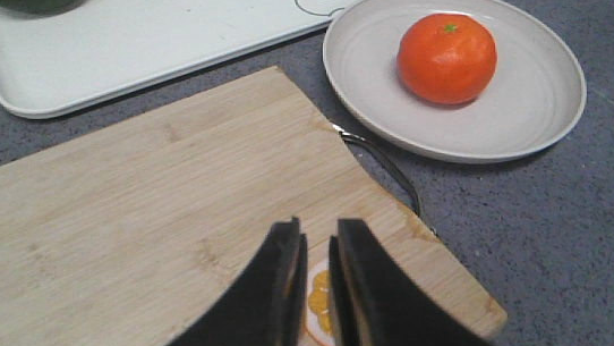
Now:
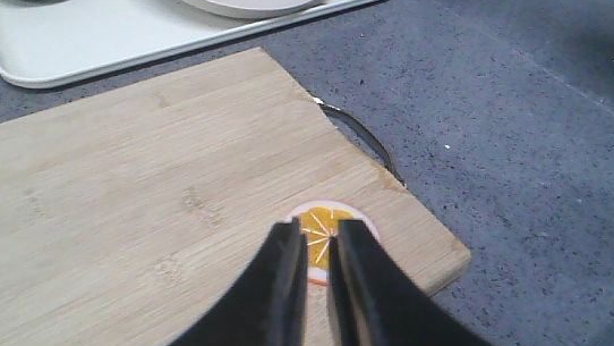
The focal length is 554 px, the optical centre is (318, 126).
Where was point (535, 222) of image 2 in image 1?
[575, 270]
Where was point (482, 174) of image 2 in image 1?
[517, 211]
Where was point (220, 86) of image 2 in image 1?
[234, 114]
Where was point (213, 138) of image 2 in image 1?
[228, 179]
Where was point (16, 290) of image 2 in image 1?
out of view
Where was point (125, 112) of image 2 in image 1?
[134, 149]
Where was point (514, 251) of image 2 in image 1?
[553, 305]
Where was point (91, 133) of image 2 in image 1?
[98, 174]
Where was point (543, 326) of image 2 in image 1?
out of view
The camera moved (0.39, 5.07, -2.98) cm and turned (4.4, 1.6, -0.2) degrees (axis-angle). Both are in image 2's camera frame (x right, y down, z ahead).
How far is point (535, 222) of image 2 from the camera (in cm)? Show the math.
Same point in image 1: (575, 270)
Lens distortion: small
Without the rotation = (575, 270) rotated by (-4.4, -1.6, 0.2) degrees = (562, 315)
Disparity in y = 315 - 222 = 93 px
Pixels from centre = 315 - 126 = 189 px
Depth = (focal length × move down - pixels from centre × move ahead) / disparity = (554 × 5.07 - 189 × (-2.98)) / 93 = (2808.78 - (-563.22)) / 93 = 3372 / 93 = 36.3 cm
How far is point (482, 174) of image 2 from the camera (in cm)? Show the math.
Same point in image 1: (517, 211)
Lens distortion: small
Without the rotation = (517, 211) rotated by (-4.4, -1.6, 0.2) degrees = (502, 255)
Disparity in y = 255 - 174 = 81 px
Pixels from centre = 255 - 126 = 129 px
Depth = (focal length × move down - pixels from centre × move ahead) / disparity = (554 × 5.07 - 129 × (-2.98)) / 81 = (2808.78 - (-384.42)) / 81 = 3193.2 / 81 = 39.4 cm
